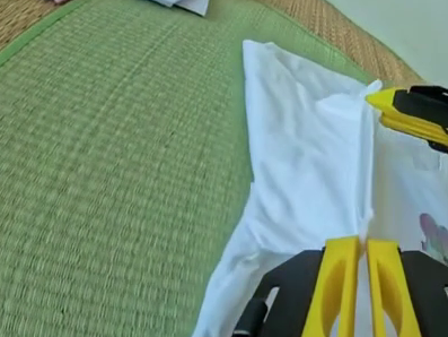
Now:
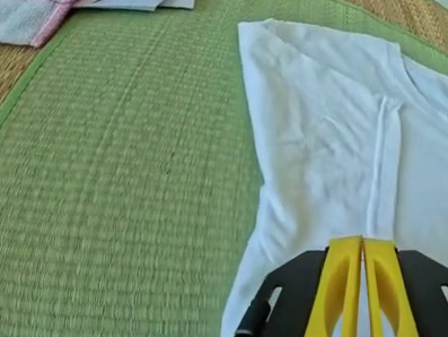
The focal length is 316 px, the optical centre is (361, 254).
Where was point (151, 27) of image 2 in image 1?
[165, 20]
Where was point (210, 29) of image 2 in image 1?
[217, 38]
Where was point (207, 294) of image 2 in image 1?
[190, 267]
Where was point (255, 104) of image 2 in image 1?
[254, 110]
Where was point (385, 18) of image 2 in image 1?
[363, 68]
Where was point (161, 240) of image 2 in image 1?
[151, 206]
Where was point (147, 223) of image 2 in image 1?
[139, 187]
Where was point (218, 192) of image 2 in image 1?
[211, 177]
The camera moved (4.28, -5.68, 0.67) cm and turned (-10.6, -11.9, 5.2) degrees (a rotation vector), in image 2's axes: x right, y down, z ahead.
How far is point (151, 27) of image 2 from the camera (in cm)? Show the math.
Same point in image 1: (165, 20)
Lens distortion: too large to triangulate
Depth ≈ 29.8 cm
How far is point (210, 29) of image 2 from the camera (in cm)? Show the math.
Same point in image 1: (217, 38)
Lens distortion: too large to triangulate
Depth ≈ 34.3 cm
